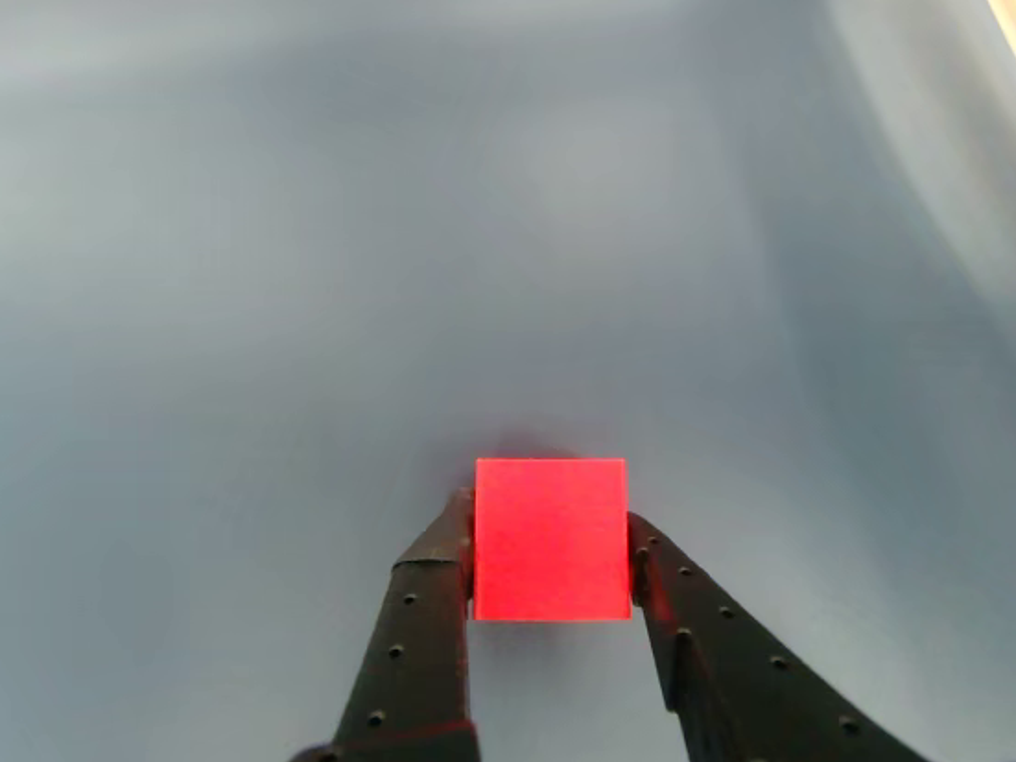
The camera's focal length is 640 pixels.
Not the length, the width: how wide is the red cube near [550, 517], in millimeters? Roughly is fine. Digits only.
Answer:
32
